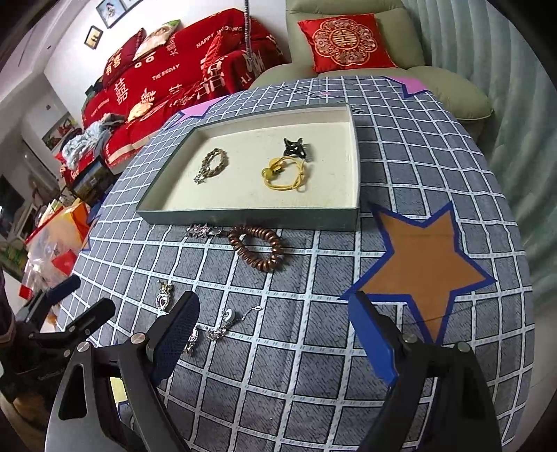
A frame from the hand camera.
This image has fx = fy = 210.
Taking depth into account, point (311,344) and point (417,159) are 0.26 m apart.
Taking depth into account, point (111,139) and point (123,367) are 1.98 m apart.
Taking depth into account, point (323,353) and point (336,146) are 0.25 m apart.
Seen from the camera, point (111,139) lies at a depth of 1.27 m.
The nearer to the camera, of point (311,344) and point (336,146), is point (311,344).
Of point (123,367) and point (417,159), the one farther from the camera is point (417,159).
